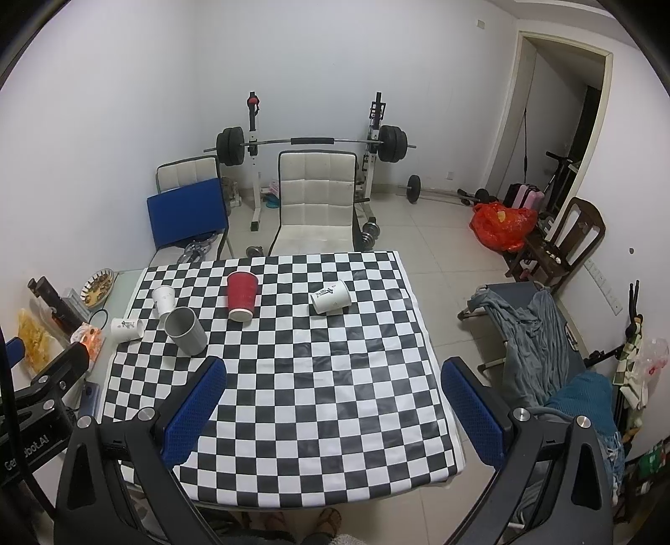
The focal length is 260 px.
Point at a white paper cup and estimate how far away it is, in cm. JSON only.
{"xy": [333, 297], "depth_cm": 69.0}
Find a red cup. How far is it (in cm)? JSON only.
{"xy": [243, 284], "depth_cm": 68.0}
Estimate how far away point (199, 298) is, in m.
0.729
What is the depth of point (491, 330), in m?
1.629
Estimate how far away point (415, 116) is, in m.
2.109
